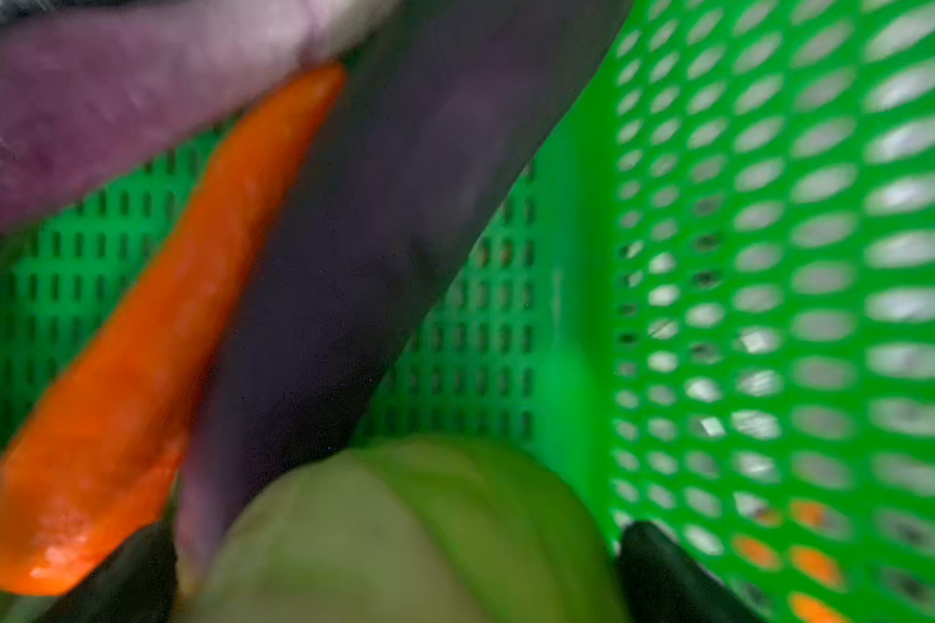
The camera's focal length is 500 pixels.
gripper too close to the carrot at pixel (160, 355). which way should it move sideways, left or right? right
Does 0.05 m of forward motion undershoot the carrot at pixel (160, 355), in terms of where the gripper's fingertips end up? no
